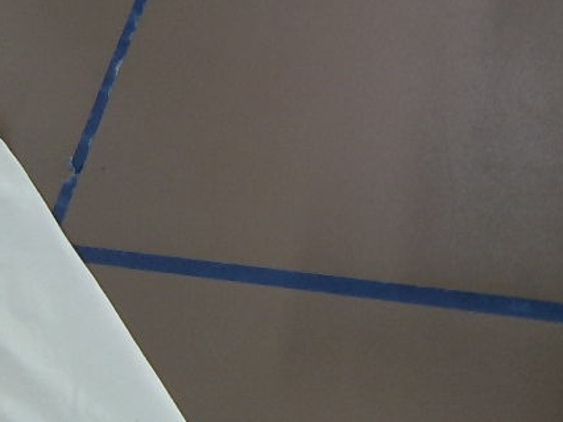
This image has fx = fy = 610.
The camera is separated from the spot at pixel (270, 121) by 37.9 centimetres.
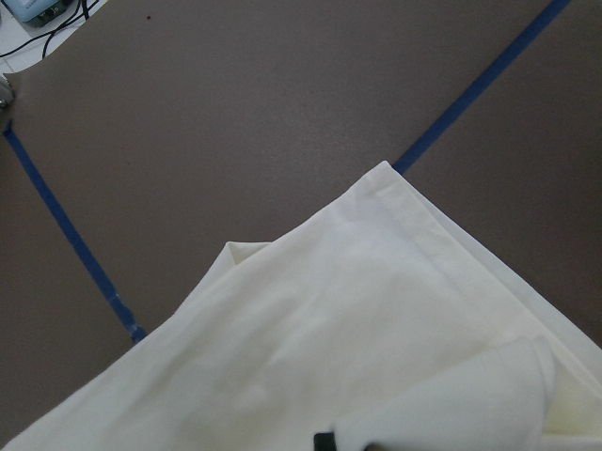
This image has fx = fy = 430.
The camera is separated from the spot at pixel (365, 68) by 33.3 centimetres.
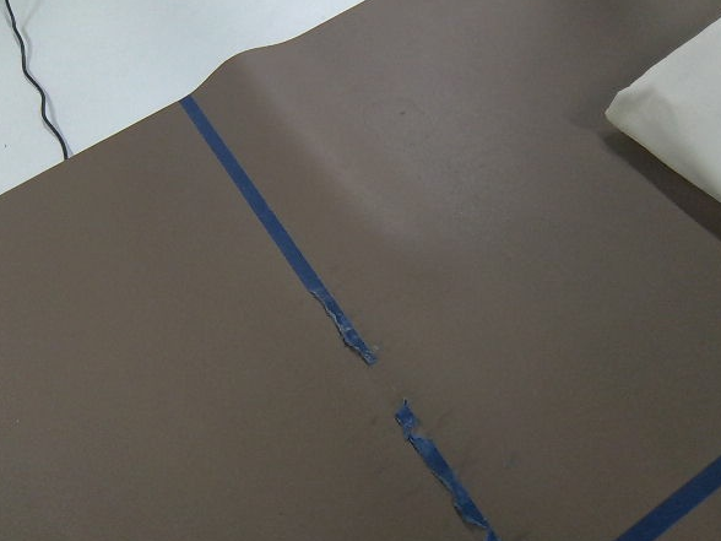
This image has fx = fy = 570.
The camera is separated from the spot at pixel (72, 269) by 37.4 centimetres.
